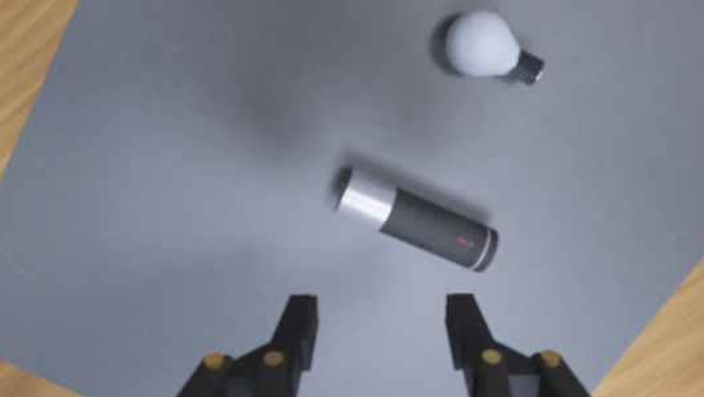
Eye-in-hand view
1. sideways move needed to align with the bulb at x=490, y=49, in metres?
About 0.041 meters to the right.
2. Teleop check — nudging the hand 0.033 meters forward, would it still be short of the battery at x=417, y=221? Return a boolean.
True
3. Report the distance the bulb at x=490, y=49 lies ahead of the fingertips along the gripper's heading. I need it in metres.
0.056 meters along the approach axis.
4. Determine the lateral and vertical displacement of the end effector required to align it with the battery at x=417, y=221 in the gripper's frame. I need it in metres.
0.015 meters to the right and 0.006 meters up, roughly.
